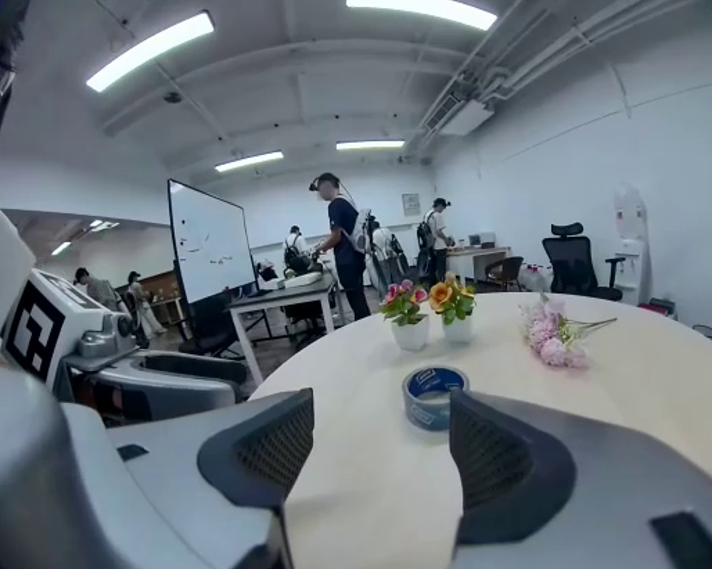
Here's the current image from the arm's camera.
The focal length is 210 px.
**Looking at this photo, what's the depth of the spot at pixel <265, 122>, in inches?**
120.9 in

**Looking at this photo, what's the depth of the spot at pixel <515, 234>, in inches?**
105.1 in

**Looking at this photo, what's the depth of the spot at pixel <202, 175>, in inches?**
159.9 in

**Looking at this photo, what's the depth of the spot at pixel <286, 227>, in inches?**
180.9 in

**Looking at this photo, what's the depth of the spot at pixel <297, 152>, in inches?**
165.2 in

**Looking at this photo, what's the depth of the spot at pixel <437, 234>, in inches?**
118.5 in

